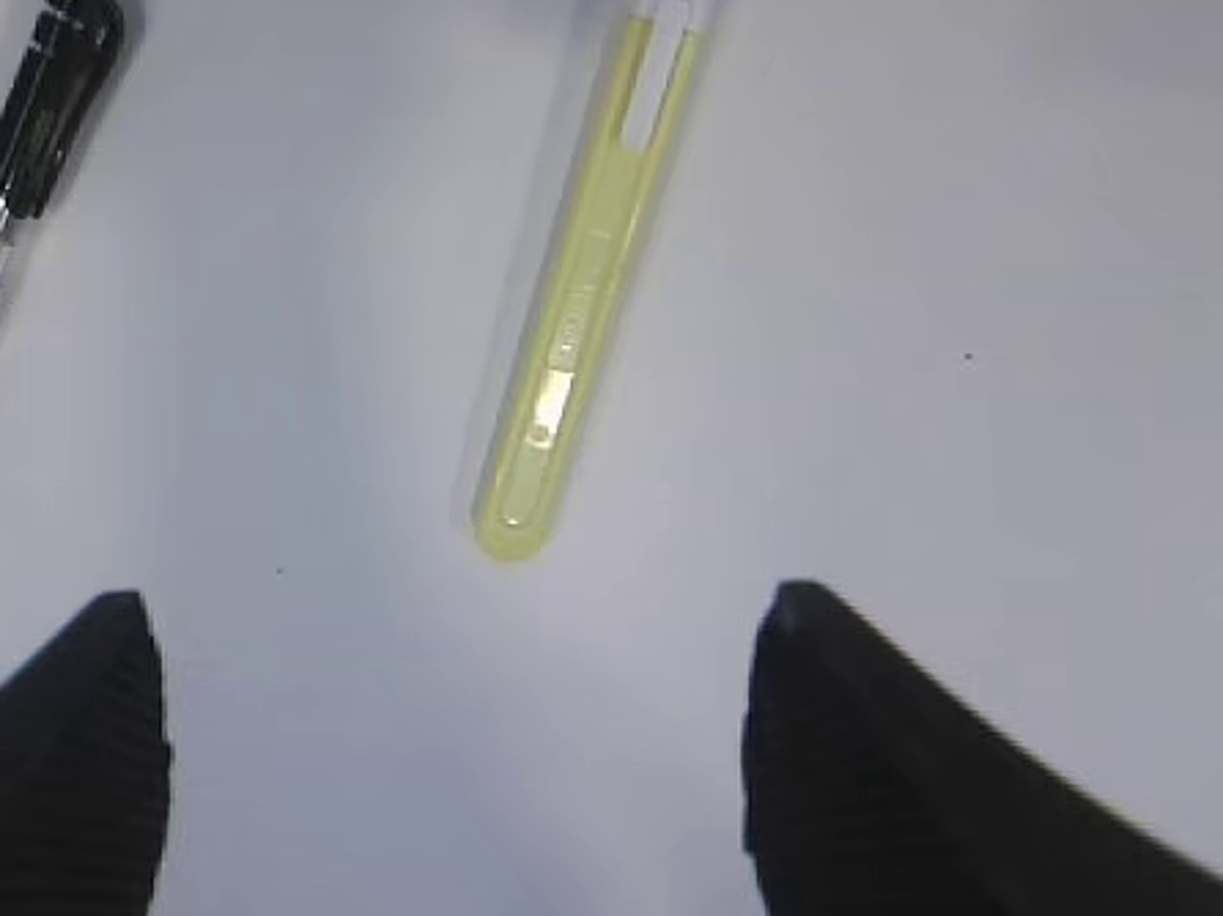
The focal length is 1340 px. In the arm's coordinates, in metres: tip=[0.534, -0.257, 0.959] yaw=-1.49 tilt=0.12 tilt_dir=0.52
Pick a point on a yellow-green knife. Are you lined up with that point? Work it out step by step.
Yellow-green knife: at (632, 135)
Going straight down, the gripper lands at: (470, 219)
Offset right in the image: about 0.031 m
Offset up in the image: about 0.020 m
Image right, in the arm's axes = (cos(yaw), sin(yaw)) = (cos(-1.49), sin(-1.49)) = (0.081, -0.997)
Image up, in the arm's axes = (-sin(yaw), cos(yaw)) = (0.997, 0.081)
Move = offset right * image right + offset up * image up = 0.031 * (0.081, -0.997) + 0.020 * (0.997, 0.081) = (0.022, -0.029) m
New position = tip + move = (0.534, -0.257) + (0.022, -0.029) = (0.556, -0.286) m
Length of the move = sqrt(0.022^2 + (-0.029)^2) = 0.036 m
Lined up (within 0.02 m)? 0.036 >= 0.02, so no
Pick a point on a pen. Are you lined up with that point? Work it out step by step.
Pen: at (78, 39)
Going straight down, the gripper lands at: (470, 219)
Offset right in the image: about -0.076 m
Offset up in the image: about 0.036 m
Image right, in the arm's axes = (cos(yaw), sin(yaw)) = (cos(-1.49), sin(-1.49)) = (0.081, -0.997)
Image up, in the arm's axes = (-sin(yaw), cos(yaw)) = (0.997, 0.081)
Move = offset right * image right + offset up * image up = -0.076 * (0.081, -0.997) + 0.036 * (0.997, 0.081) = (0.030, 0.079) m
New position = tip + move = (0.534, -0.257) + (0.030, 0.079) = (0.564, -0.178) m
Length of the move = sqrt(0.030^2 + 0.079^2) = 0.085 m
Lined up (within 0.02 m)? 0.085 >= 0.02, so no
